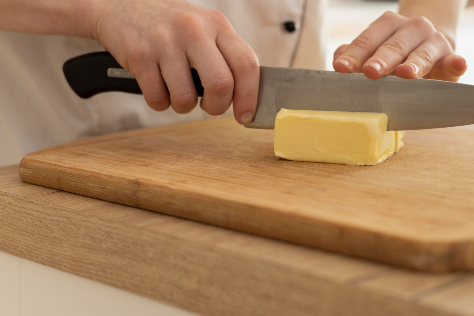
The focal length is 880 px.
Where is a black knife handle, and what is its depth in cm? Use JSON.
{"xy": [98, 77], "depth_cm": 61.3}
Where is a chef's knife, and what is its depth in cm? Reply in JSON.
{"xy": [331, 93], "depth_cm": 58.1}
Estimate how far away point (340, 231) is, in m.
0.44
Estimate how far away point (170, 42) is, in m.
0.56
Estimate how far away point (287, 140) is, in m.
0.56
